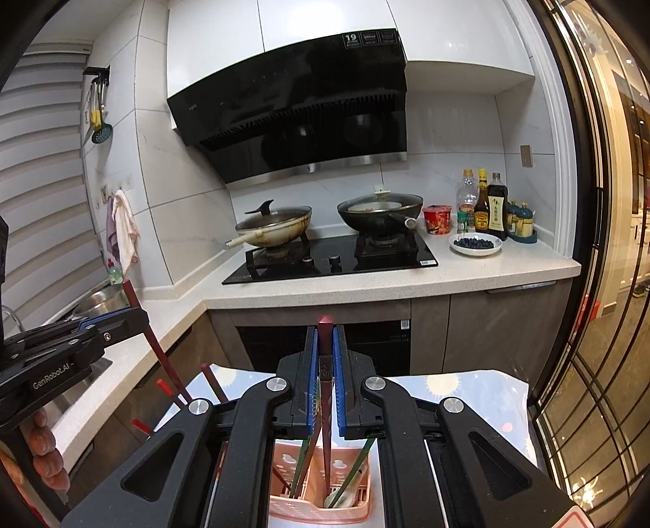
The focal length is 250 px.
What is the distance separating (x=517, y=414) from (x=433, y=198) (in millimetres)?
1014

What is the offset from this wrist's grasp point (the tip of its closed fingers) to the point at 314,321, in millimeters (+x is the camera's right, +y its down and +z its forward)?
(-37, 114, 635)

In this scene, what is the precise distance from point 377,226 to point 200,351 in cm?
74.3

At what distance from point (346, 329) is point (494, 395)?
1.603 feet

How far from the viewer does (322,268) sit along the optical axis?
0.85 meters

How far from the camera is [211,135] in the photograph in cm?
82.8

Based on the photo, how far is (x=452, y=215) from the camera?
1088mm

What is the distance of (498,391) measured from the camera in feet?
1.12

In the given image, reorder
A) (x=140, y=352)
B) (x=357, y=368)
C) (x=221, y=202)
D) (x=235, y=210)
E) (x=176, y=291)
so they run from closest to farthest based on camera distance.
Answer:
(x=357, y=368), (x=140, y=352), (x=176, y=291), (x=221, y=202), (x=235, y=210)

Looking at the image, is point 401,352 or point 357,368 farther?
point 401,352

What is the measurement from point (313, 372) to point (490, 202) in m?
1.00

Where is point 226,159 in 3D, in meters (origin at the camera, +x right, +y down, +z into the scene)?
(-0.471, -0.532, 1.030)

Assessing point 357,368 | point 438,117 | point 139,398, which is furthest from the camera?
point 438,117

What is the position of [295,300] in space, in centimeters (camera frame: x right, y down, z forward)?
(-9.0, 8.0, 72.9)

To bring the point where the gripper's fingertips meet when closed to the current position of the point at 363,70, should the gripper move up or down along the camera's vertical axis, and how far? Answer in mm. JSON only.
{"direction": "up", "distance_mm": 688}

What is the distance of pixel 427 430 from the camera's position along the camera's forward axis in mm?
64

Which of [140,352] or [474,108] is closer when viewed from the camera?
[140,352]

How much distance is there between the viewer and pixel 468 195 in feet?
3.20

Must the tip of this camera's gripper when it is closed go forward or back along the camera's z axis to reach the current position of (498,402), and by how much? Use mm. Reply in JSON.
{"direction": "forward", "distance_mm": 192}

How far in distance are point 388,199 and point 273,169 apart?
573 millimetres

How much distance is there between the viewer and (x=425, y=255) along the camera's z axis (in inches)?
31.35

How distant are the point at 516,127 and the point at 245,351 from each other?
1.49m

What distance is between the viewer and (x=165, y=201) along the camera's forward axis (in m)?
0.78

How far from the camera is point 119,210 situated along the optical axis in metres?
0.68

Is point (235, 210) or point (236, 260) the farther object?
point (235, 210)

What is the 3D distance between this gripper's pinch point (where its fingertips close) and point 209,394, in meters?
0.47

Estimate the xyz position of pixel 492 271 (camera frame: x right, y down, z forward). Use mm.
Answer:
(486, -5, 622)
